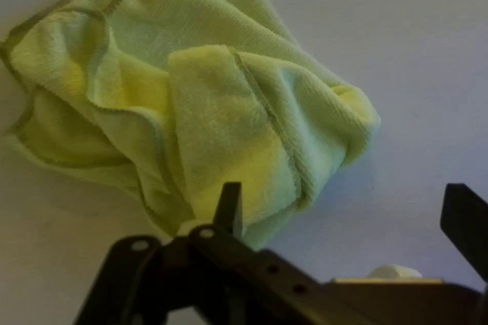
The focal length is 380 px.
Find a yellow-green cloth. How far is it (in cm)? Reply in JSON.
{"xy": [185, 103], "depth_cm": 20.4}
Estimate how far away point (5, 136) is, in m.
0.22
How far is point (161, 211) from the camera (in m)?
0.23
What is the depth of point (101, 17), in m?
0.23
